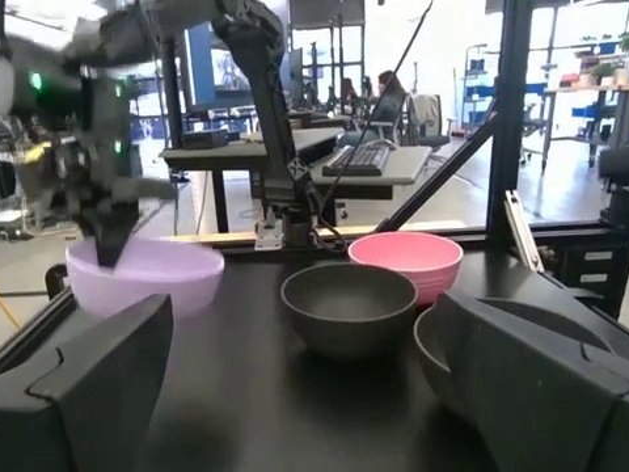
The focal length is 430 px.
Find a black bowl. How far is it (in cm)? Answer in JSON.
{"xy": [350, 300], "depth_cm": 52.9}
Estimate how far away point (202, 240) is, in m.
0.87
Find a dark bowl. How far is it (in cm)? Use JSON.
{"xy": [431, 371], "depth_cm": 34.8}
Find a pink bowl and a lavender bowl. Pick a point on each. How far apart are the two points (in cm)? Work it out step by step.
Pink bowl: at (419, 255), depth ≈ 62.4 cm
Lavender bowl: at (147, 262), depth ≈ 46.4 cm
Gap in the image plane ≈ 35.6 cm
Depth gap = 62.4 - 46.4 = 16.0 cm
Total distance = √(gap in the image plane² + depth gap²) = √(35.6² + 16.0²) = 39.0 cm
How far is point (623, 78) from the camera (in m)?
3.55
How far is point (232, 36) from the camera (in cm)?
61.2
